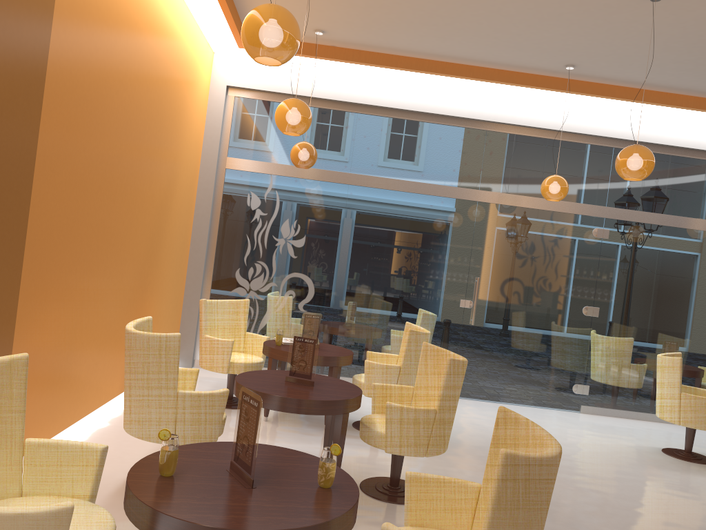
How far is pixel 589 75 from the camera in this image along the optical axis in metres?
7.00

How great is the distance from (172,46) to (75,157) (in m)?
2.23

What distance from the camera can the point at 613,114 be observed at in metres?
7.66

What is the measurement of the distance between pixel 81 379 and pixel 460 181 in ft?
16.3

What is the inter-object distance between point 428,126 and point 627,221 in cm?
281

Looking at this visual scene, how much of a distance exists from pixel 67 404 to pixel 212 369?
159 cm

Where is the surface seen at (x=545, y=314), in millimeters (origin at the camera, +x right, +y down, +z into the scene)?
(2434, 625, 7751)

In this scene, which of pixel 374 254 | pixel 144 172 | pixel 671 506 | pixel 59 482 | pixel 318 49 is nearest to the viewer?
pixel 59 482

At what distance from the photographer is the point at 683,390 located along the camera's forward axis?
6.57 metres

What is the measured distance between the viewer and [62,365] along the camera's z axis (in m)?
4.20

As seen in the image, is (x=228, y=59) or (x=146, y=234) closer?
(x=146, y=234)

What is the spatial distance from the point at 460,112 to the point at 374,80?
1131 mm

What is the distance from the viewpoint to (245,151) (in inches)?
299

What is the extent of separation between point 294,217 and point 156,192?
212 centimetres

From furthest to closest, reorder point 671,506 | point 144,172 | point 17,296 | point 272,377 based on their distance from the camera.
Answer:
point 144,172 → point 671,506 → point 272,377 → point 17,296

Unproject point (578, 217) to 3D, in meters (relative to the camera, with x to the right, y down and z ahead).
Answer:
(2.86, -0.61, 7.75)

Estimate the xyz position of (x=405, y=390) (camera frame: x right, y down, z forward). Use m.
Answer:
(0.40, 0.94, 4.58)

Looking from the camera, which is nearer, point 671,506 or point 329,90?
point 671,506

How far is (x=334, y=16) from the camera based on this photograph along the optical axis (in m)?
6.21

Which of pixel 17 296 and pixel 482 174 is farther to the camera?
pixel 482 174

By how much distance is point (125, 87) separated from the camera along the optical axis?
4.73 meters

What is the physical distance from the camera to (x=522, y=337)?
774cm

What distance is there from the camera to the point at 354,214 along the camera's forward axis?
765 centimetres
